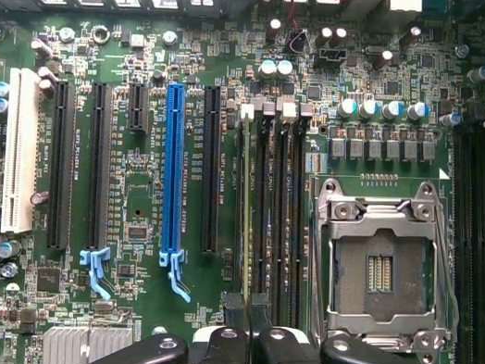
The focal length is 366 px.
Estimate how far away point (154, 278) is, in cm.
20.2
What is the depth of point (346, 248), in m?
0.20
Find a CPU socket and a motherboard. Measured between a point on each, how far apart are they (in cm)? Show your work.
CPU socket: pixel (382, 265), depth: about 20.4 cm
Motherboard: pixel (146, 310), depth: about 20.1 cm
Difference across the image: about 13.4 cm
Depth difference = 20.4 - 20.1 = 0.3 cm
Distance = sqrt(difference across the image^2 + depth difference^2) = sqrt(13.4^2 + 0.3^2) = 13.4 cm
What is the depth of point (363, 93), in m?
0.21
